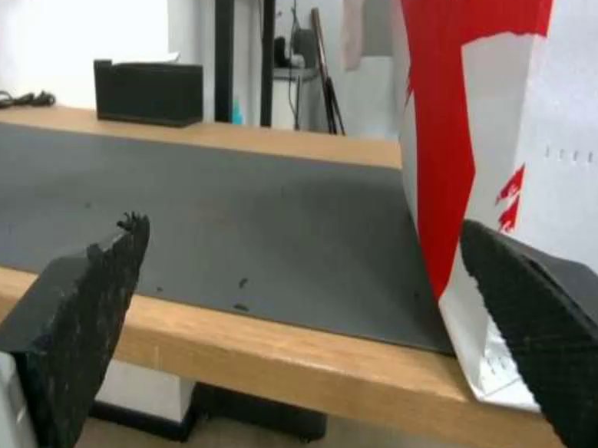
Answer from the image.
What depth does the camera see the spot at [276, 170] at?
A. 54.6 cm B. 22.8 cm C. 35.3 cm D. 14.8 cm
A
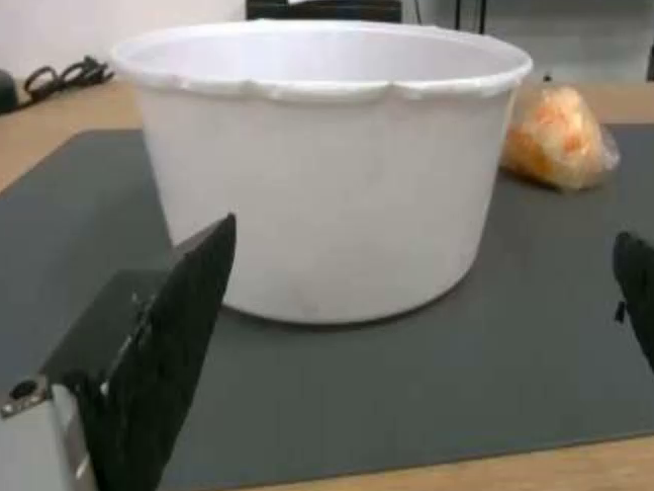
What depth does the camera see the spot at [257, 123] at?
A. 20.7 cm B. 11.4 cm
A
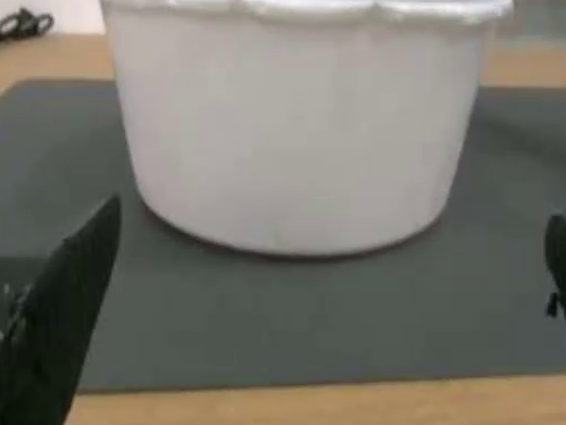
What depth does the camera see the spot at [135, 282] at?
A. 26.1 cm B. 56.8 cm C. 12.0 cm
A
